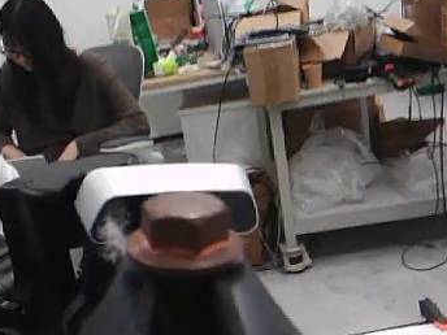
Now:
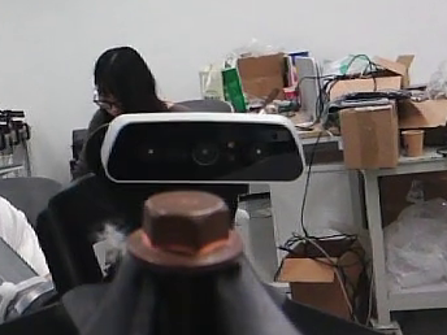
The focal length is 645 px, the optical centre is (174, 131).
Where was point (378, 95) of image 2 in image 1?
[280, 31]
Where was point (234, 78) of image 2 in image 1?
[142, 21]
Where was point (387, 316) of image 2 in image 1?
[294, 239]
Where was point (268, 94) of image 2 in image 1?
[177, 34]
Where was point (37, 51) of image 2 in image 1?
out of view
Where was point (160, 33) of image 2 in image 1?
out of view
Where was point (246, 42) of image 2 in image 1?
out of view
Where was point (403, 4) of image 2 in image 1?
out of view
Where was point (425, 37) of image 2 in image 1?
out of view
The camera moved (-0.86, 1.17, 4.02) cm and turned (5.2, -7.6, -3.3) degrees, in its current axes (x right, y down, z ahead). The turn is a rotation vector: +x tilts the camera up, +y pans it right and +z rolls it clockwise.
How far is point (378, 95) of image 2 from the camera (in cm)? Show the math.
Same point in image 1: (280, 31)
Lens distortion: small
Without the rotation = (280, 31) rotated by (-5.2, 7.6, 3.3) degrees = (373, 97)
Disparity in x = 373 − 378 = -5 px, too small to triangulate
Estimated depth ≈ 254.2 cm
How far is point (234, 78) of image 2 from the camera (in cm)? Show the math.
Same point in image 1: (142, 21)
Lens distortion: small
Without the rotation = (142, 21) rotated by (-5.2, 7.6, 3.3) degrees = (232, 81)
Disparity in y = 81 − 78 = 3 px, too small to triangulate
Estimated depth ≈ 307.2 cm
